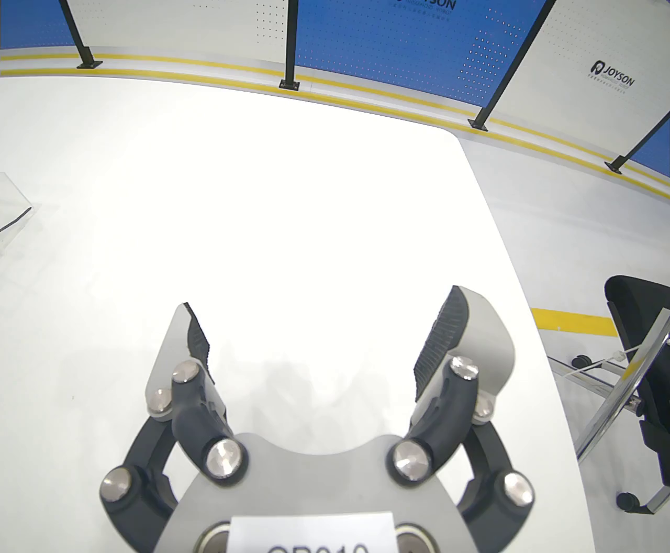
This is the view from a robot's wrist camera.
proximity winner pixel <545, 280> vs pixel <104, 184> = pixel <104, 184>
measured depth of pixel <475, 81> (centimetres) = 167.9
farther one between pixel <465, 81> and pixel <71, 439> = pixel <465, 81>
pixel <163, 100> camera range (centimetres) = 37.3
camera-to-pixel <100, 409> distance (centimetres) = 16.1
